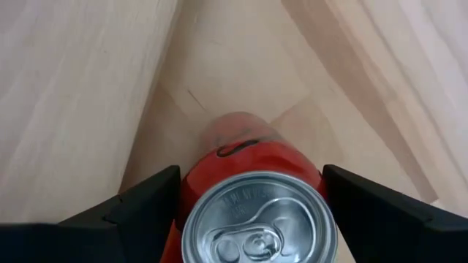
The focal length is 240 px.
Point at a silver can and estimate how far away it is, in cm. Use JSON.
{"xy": [260, 218], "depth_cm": 7.9}
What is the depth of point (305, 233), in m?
0.08
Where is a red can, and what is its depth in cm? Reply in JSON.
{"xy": [246, 147], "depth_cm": 9.2}
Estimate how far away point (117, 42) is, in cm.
13.9
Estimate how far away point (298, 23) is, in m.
0.18
